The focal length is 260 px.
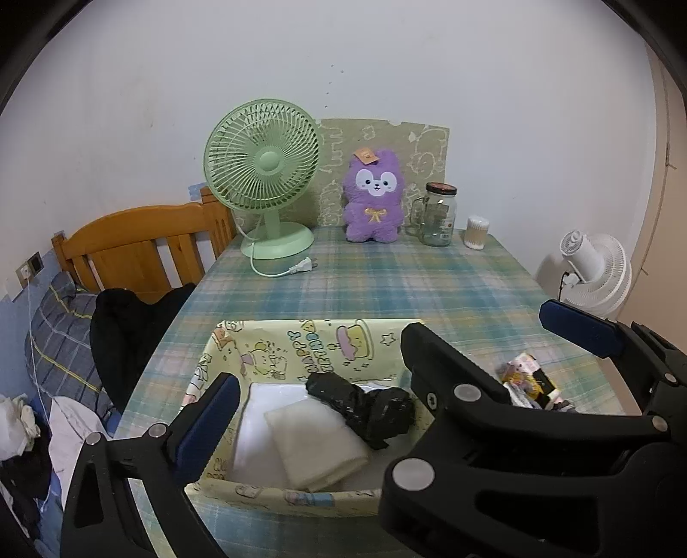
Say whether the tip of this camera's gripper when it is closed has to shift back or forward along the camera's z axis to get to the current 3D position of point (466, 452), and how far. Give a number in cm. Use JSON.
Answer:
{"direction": "back", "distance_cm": 8.2}

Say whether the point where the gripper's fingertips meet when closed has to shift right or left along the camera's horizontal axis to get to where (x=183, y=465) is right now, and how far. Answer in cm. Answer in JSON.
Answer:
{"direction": "left", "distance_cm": 5.1}

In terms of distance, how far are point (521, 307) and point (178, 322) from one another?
23.09 inches

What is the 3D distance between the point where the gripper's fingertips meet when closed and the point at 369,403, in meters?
0.102

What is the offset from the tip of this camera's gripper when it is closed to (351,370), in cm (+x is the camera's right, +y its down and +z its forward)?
(0.5, 3.5, 12.6)

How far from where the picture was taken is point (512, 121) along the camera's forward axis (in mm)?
474

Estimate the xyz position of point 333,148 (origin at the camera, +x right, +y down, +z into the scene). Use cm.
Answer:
(-2.9, -35.8, 55.2)

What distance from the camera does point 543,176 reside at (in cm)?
55.6

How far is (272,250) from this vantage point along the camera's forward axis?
53.3 centimetres

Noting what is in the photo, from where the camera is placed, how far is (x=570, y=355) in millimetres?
299

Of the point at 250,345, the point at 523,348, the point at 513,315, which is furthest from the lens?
the point at 513,315

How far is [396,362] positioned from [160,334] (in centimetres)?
70.6

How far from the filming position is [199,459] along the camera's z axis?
0.223ft

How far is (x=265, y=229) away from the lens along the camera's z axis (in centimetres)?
58.9

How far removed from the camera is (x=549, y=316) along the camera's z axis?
122mm

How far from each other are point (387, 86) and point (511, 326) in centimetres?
56.5

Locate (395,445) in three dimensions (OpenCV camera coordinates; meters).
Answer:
(0.046, 0.136, 0.218)

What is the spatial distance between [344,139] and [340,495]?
2.108ft

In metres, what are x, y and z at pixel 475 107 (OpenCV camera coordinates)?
(0.322, -0.478, 0.469)

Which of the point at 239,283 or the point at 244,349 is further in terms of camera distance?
the point at 239,283

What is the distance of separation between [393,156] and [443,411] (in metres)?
0.611

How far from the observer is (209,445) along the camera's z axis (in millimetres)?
76

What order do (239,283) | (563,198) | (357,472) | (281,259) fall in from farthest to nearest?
(563,198), (281,259), (239,283), (357,472)

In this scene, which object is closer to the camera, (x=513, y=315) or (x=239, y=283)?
(x=513, y=315)

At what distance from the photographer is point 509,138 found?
1.658 ft

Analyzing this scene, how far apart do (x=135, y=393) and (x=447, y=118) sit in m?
0.809

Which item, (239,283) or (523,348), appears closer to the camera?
(523,348)
